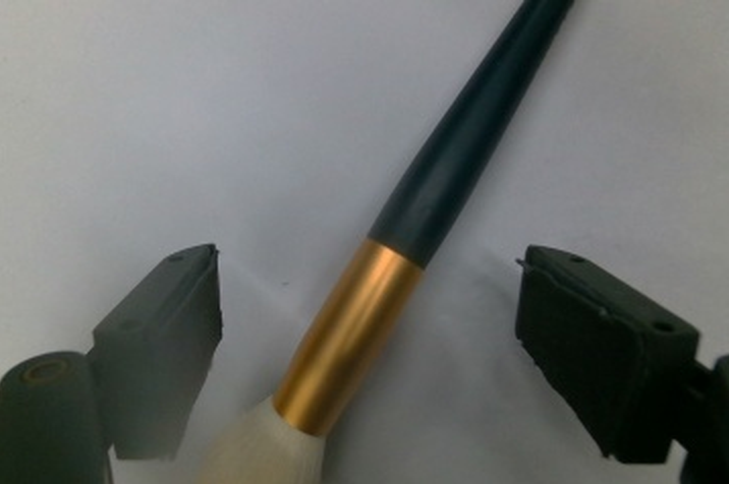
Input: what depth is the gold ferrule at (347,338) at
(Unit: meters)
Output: 0.11
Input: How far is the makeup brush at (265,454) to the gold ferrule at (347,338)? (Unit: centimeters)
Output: 3
